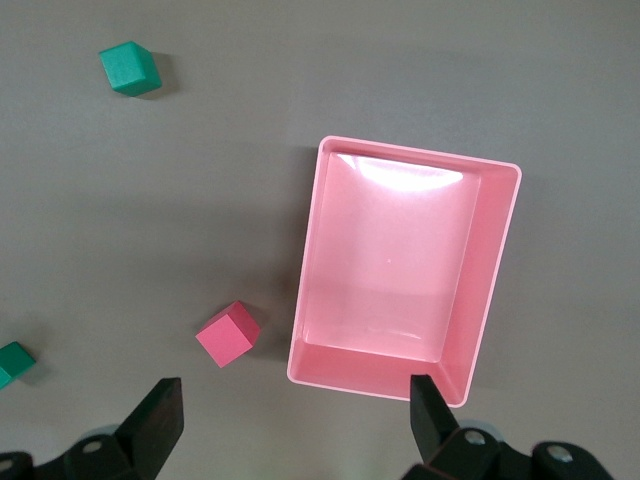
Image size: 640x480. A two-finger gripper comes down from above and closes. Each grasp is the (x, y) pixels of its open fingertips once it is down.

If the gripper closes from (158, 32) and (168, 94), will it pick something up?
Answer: No

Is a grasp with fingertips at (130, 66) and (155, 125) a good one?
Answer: No

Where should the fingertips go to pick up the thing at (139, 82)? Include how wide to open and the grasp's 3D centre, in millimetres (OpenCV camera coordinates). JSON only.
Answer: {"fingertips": [[118, 95], [149, 46]], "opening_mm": 80, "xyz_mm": [-256, -232, 522]}

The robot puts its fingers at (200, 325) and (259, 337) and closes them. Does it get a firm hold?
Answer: Yes

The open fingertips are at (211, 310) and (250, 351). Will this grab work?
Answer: Yes

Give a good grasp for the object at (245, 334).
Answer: [[209, 310], [249, 353]]

